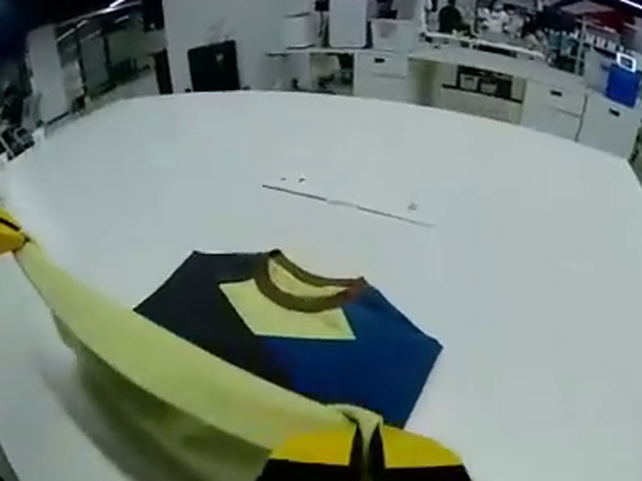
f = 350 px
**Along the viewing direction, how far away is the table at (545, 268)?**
Approx. 397 millimeters

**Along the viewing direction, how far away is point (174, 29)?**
Approx. 2614 millimeters

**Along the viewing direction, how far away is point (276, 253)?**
Approx. 444 millimeters

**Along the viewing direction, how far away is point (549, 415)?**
Approx. 240 millimeters

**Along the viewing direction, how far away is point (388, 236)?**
Approx. 469 millimeters

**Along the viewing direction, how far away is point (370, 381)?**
Approx. 292 millimeters

